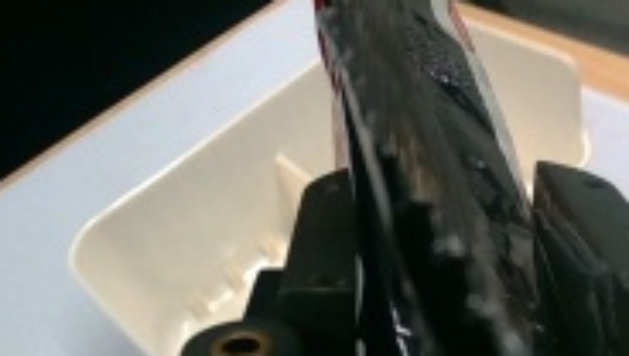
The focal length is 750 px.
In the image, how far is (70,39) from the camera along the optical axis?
3.892ft

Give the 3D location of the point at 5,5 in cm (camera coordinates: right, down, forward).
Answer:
(-43.6, -24.6, 110.5)

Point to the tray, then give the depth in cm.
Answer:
[210,220], 39.2 cm

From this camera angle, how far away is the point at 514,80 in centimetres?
38.6

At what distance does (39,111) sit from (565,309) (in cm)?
122.3

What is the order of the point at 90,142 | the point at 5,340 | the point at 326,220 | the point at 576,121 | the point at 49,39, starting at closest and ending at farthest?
1. the point at 326,220
2. the point at 576,121
3. the point at 5,340
4. the point at 90,142
5. the point at 49,39

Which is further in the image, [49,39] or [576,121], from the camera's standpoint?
[49,39]

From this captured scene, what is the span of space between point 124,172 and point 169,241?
173mm

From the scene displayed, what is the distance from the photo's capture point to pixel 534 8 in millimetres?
1677

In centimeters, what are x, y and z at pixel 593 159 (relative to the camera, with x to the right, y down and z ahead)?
(16.5, -1.1, 42.4)

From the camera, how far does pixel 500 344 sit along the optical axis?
0.221 feet

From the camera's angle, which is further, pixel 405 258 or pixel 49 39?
pixel 49 39

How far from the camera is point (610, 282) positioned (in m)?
0.07

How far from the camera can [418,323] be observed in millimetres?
72

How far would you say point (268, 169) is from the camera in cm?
40.3

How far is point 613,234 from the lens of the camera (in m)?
0.08

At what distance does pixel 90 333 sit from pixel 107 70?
873 millimetres

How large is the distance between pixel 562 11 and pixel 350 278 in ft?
5.61

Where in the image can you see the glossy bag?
[418,148]
